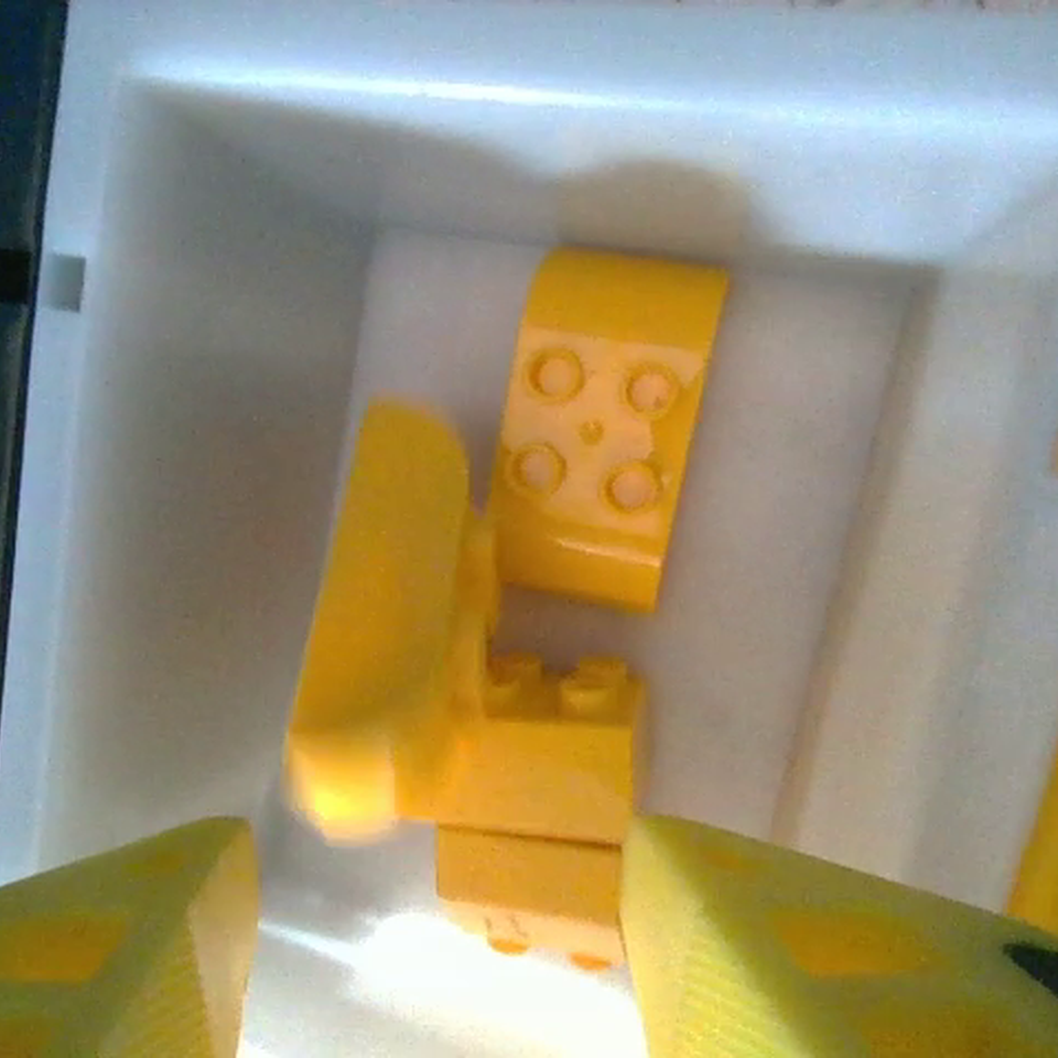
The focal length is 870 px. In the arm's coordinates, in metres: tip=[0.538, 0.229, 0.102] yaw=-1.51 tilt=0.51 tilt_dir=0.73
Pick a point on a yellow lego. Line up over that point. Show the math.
Yellow lego: at (613, 342)
Going straight down, the gripper lands at: (537, 729)
Error right in the image ≈ 0.011 m
Error up in the image ≈ 0.062 m
Image right, in the arm's axes = (cos(yaw), sin(yaw)) = (cos(-1.51), sin(-1.51)) = (0.061, -0.998)
Image up, in the arm's axes = (-sin(yaw), cos(yaw)) = (0.998, 0.061)
Move = error right × image right + error up × image up = 0.011 × (0.061, -0.998) + 0.062 × (0.998, 0.061) = (0.063, -0.007) m
New position = tip + move = (0.538, 0.229) + (0.063, -0.007) = (0.601, 0.222) m
Length of the move = √(0.063² + (-0.007)²) = 0.063 m
Lined up before the move (within 0.02 m)? 0.063 ≥ 0.02, so no
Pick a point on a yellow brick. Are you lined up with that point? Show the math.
Yellow brick: at (516, 891)
Going straight down, the gripper lands at: (537, 729)
Error right in the image ≈ -0.004 m
Error up in the image ≈ -0.030 m
Image right, in the arm's axes = (cos(yaw), sin(yaw)) = (cos(-1.51), sin(-1.51)) = (0.061, -0.998)
Image up, in the arm's axes = (-sin(yaw), cos(yaw)) = (0.998, 0.061)
Move = error right × image right + error up × image up = -0.004 × (0.061, -0.998) + (-0.030) × (0.998, 0.061) = (-0.030, 0.002) m
New position = tip + move = (0.538, 0.229) + (-0.030, 0.002) = (0.508, 0.231) m
Length of the move = √((-0.030)² + 0.002²) = 0.030 m
Lined up (within 0.02 m)? 0.030 ≥ 0.02, so no
